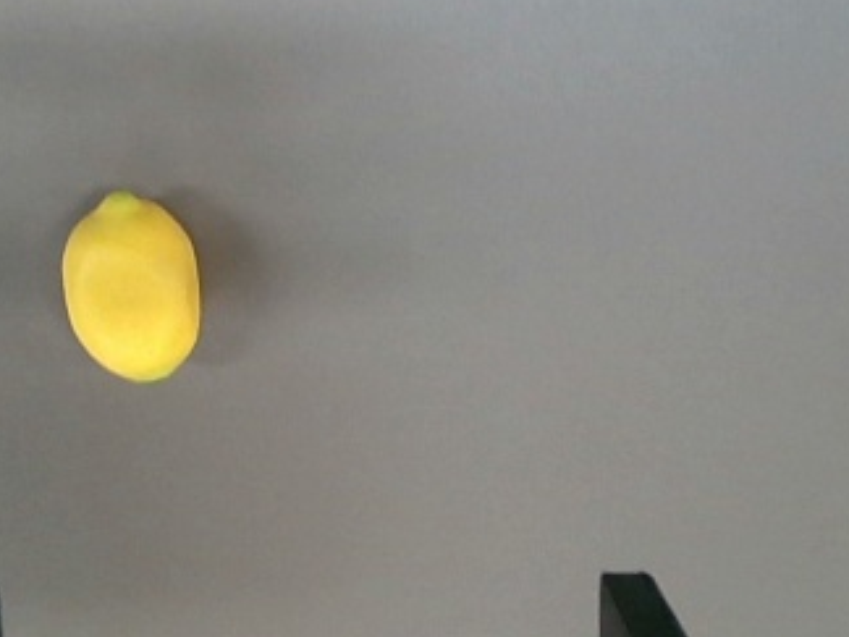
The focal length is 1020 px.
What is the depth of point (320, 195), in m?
0.504
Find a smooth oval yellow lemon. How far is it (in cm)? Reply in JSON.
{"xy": [132, 266], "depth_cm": 45.8}
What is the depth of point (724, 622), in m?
0.565
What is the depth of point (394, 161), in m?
0.500
